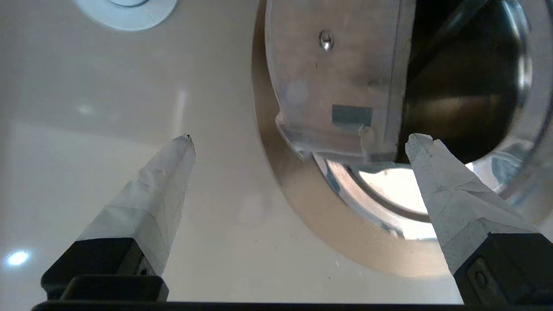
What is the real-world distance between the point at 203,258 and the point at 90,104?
0.402 ft

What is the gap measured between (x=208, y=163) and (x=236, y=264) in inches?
2.97

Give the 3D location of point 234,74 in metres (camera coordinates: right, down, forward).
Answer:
(-0.028, -0.056, 0.186)

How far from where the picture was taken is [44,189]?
6.58 inches

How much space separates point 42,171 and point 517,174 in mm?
356

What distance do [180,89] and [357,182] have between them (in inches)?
5.48

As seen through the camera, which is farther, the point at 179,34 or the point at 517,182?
the point at 517,182

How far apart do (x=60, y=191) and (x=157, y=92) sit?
0.084 meters

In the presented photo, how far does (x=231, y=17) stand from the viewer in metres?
0.181

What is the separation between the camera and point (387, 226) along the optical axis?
0.720ft

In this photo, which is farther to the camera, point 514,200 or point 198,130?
point 514,200

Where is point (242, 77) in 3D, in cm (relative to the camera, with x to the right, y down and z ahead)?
(-2.3, -5.5, 18.7)

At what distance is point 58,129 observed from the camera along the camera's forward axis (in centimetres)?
16.7

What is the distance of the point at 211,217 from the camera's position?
0.194 m

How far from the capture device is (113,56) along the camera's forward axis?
17.0 centimetres

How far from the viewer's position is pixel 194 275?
0.641 feet

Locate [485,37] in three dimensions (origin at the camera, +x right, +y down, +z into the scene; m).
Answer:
(0.169, -0.099, 0.226)

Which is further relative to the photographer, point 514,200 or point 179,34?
point 514,200

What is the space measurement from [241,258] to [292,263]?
3.9cm

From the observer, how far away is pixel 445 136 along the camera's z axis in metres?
0.224

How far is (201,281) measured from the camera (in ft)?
0.647
